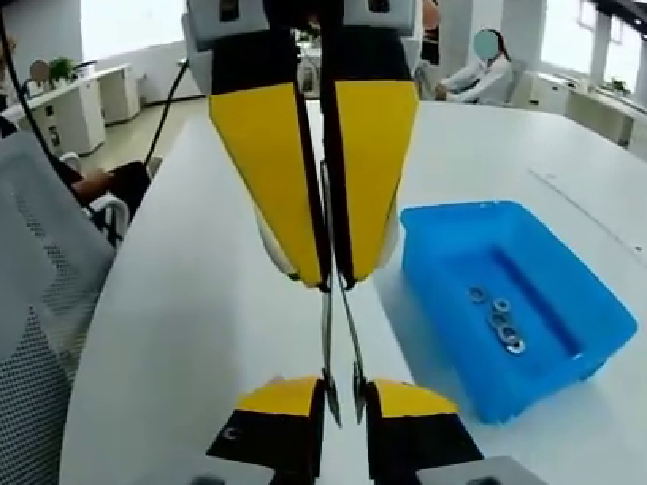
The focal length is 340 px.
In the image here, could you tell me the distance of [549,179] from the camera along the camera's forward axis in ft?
1.43

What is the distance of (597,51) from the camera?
346.7 cm

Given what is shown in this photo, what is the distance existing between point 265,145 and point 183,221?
29.5 cm

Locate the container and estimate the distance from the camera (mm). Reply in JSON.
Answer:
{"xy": [584, 317], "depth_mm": 190}

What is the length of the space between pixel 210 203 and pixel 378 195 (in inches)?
12.85

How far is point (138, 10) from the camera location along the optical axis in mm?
3161

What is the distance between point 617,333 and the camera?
156mm

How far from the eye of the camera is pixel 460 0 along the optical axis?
347.0 centimetres

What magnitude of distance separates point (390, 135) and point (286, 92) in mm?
27

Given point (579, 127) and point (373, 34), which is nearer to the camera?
point (373, 34)

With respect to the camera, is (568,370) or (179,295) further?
(179,295)

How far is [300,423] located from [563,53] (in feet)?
18.94

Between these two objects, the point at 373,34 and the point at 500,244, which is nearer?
the point at 373,34

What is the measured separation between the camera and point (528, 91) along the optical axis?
2.96 m

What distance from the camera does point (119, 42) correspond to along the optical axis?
3324 millimetres

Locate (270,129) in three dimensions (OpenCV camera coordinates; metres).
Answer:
(-0.012, -0.026, 0.072)

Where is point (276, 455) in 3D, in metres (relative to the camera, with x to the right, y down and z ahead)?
(-0.011, 0.049, 0.065)

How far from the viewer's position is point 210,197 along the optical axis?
377mm
